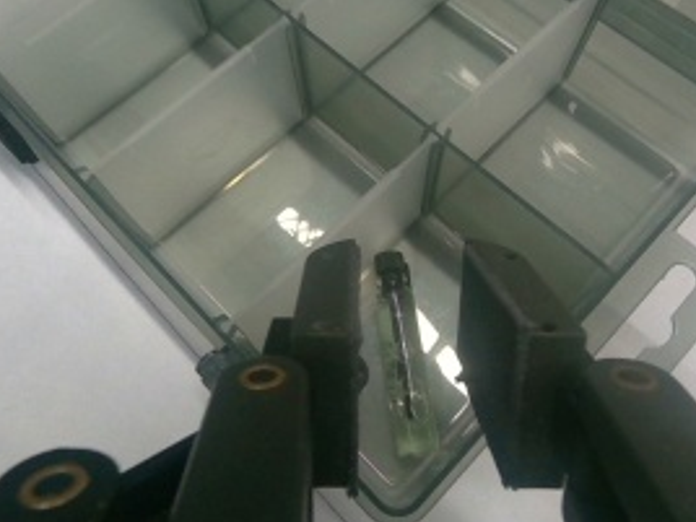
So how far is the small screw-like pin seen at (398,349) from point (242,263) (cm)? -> approx. 5.0 centimeters
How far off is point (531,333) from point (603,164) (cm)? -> approx. 11.4 centimeters
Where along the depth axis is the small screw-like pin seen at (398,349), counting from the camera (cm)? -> approx. 14.7 centimeters
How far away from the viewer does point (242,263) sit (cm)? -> approx. 15.9 centimeters
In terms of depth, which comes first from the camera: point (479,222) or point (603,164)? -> point (479,222)
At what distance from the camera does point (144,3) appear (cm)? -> approx. 16.2 centimeters
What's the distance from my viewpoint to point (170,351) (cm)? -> approx. 15.3 centimeters
